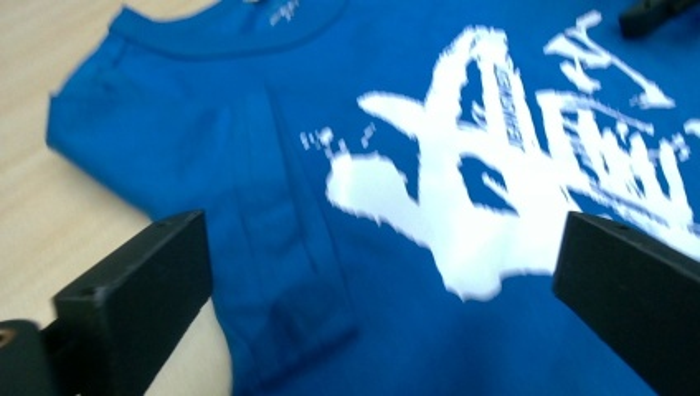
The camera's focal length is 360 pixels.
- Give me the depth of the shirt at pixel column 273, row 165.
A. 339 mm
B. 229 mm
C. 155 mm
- C
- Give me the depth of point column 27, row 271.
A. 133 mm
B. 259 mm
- A
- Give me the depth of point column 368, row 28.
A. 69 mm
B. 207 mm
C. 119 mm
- B
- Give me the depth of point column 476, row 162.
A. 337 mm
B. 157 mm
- B
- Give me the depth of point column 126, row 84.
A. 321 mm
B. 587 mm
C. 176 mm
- C
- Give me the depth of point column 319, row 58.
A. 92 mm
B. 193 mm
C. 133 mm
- B
